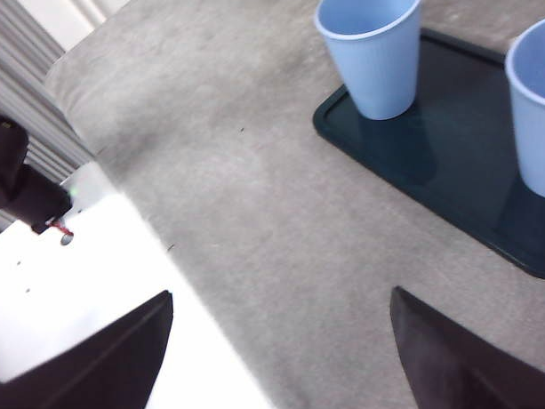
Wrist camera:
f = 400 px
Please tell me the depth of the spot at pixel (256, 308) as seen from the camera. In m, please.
0.34

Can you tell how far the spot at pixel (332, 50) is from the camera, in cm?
32

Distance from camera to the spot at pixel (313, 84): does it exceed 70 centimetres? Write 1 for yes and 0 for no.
0

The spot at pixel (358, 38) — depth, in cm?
29

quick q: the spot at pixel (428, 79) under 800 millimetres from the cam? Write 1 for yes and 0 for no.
1

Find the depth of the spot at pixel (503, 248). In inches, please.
11

